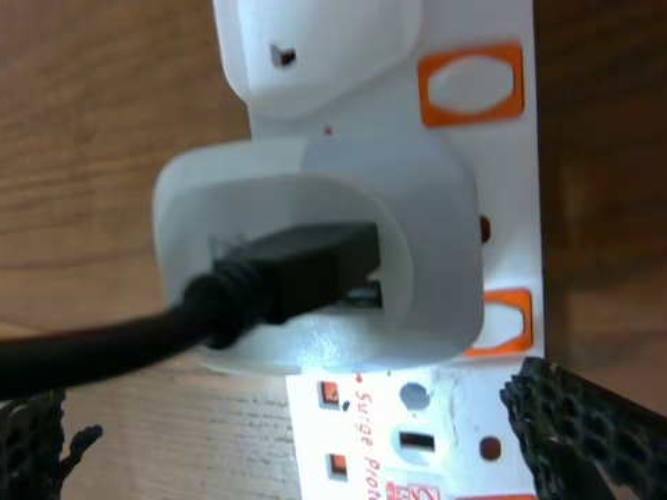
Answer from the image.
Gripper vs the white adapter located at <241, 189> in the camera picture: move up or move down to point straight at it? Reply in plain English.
To line up on the white adapter located at <241, 189>, the camera view shows the gripper should go up.

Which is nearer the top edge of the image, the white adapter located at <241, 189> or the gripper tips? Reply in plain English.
The white adapter located at <241, 189> is nearer the top of the image than the gripper tips.

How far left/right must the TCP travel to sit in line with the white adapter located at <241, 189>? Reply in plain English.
The TCP must translate sideways to align with the white adapter located at <241, 189>, by 0.5cm to the left.

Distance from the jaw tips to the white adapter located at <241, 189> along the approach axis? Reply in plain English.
The gripper's remaining advance to be level with the white adapter located at <241, 189> is 0.7cm.

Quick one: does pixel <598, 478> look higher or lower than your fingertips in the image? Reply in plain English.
Pixel <598, 478> is lower in the image.

